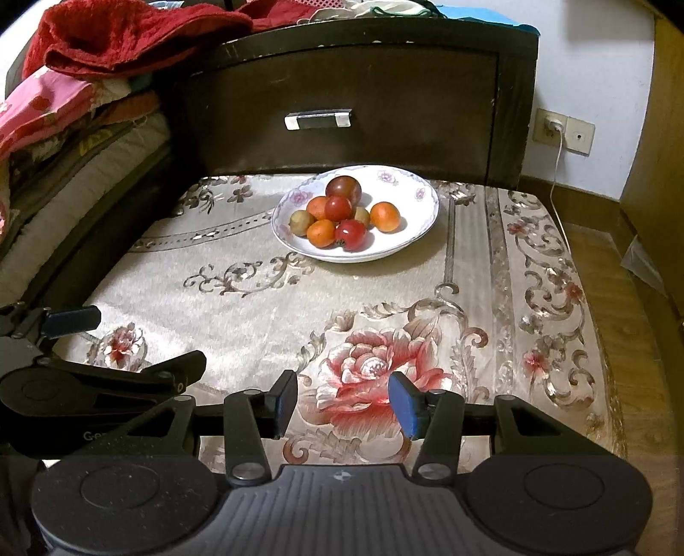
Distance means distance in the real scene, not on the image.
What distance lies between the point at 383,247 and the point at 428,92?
20.7cm

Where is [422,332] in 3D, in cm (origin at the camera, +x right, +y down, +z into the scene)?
(6.3, 2.5, 25.0)

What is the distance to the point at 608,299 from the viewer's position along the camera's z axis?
0.548 metres

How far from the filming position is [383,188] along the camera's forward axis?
374 millimetres

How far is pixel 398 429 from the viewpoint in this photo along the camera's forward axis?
200 mm

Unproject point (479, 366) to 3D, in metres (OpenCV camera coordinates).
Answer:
(0.102, 0.049, 0.221)

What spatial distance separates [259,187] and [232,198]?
0.043 m

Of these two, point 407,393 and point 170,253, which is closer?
point 407,393

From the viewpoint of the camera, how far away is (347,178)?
0.344 metres

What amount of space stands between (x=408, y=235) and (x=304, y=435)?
21.3 cm

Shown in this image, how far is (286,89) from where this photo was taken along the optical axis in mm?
347

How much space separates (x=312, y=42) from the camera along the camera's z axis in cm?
28.7

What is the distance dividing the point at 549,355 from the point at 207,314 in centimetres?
31.2

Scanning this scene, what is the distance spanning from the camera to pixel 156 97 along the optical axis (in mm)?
372

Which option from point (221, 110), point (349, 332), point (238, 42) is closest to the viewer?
point (349, 332)

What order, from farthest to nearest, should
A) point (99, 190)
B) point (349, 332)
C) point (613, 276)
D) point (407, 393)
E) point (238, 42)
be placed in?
1. point (613, 276)
2. point (99, 190)
3. point (238, 42)
4. point (349, 332)
5. point (407, 393)

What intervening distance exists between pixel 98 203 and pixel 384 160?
41.7 cm

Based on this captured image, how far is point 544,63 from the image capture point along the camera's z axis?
45.6cm

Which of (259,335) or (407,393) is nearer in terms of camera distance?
(407,393)

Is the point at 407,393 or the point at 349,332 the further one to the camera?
the point at 349,332

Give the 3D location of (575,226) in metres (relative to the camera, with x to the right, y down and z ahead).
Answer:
(0.667, -0.215, 0.719)

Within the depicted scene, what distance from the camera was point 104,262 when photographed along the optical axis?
35.3cm

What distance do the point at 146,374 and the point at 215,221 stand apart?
12.85 inches
